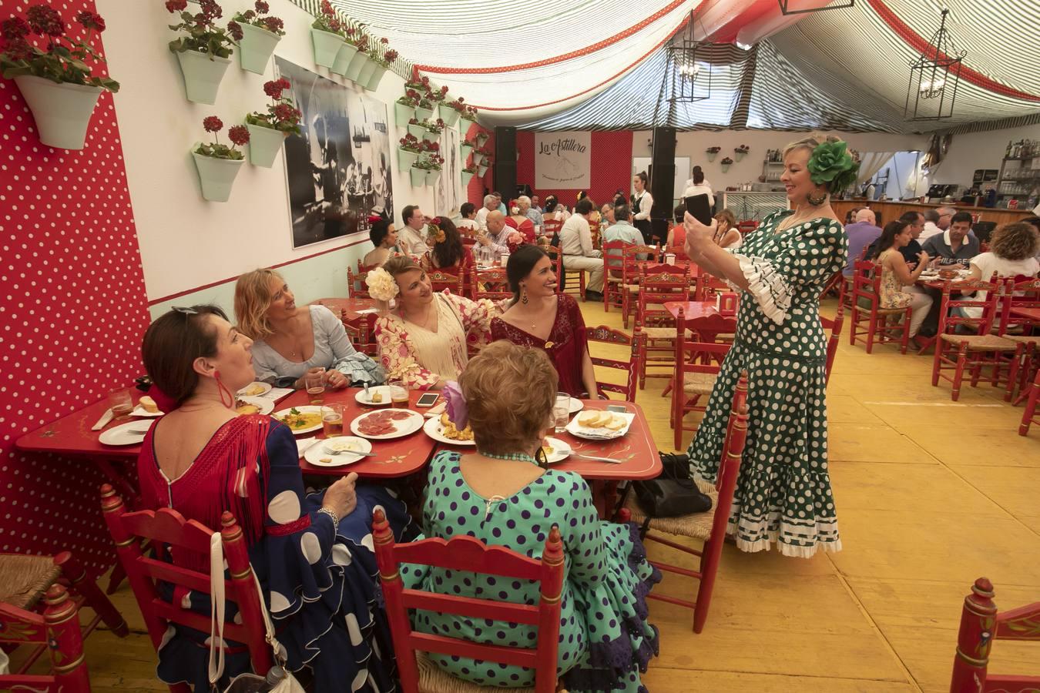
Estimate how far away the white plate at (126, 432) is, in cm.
222.5
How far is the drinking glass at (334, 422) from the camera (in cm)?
227.1
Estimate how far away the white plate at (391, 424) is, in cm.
232.0
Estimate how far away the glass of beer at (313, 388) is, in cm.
270.7
